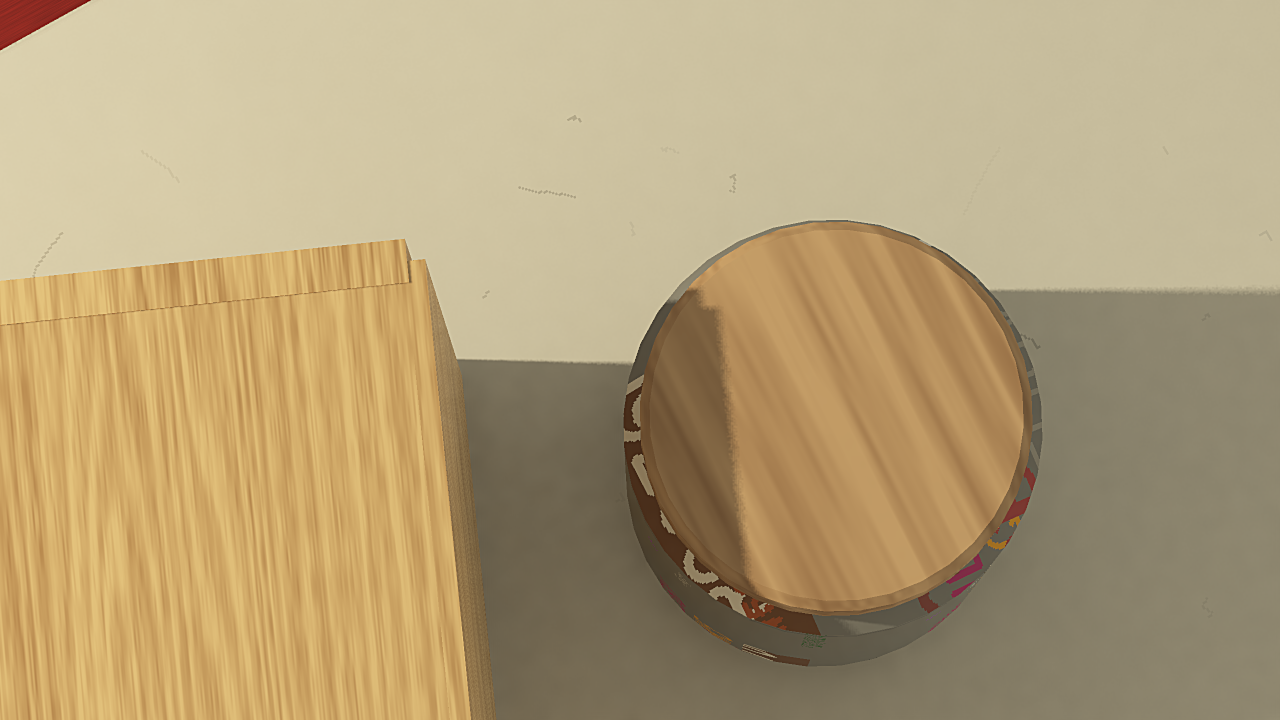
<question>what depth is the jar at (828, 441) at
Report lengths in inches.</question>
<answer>36.7 inches</answer>
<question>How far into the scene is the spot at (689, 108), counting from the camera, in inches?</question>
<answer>41.7 inches</answer>
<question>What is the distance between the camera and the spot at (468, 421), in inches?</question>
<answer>41.3 inches</answer>
